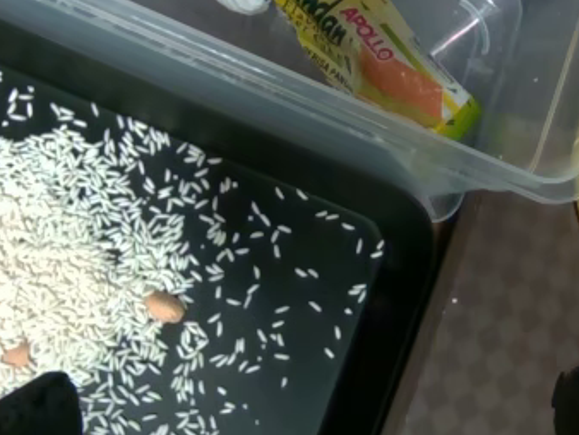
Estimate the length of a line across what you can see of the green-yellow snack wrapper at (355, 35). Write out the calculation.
Physical size ~ 4.3 cm
Edges: (319, 64), (392, 7)
Size in the image = sqrt((392 - 319)**2 + (64 - 7)**2) = 93 px
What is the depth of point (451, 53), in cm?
29.3
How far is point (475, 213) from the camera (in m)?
0.29
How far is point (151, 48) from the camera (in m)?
0.18
